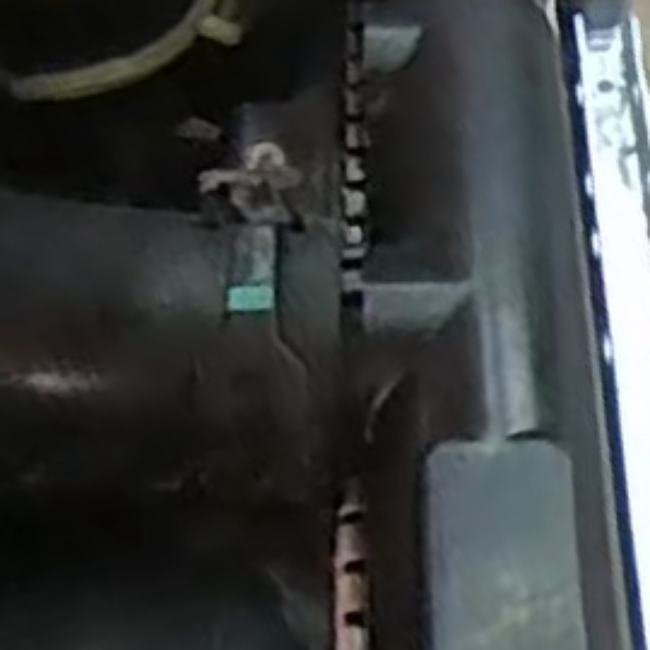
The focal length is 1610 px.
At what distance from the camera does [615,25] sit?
410 mm

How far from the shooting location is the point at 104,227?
28.2 cm

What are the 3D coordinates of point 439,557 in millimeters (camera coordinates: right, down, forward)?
(17, 35, 246)

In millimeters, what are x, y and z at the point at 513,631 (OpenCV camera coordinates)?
(28, 45, 238)

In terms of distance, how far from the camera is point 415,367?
0.275 meters

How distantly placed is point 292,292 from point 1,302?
0.050 m

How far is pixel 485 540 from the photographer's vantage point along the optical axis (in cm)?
24.8

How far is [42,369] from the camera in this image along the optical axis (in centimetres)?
27.7

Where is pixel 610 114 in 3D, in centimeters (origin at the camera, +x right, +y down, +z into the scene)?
(7.2, -5.3, 39.8)

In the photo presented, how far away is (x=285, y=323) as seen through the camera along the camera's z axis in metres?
0.269

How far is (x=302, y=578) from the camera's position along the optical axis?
0.298m

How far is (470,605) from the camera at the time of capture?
0.791 ft

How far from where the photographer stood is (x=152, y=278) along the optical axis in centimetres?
27.6
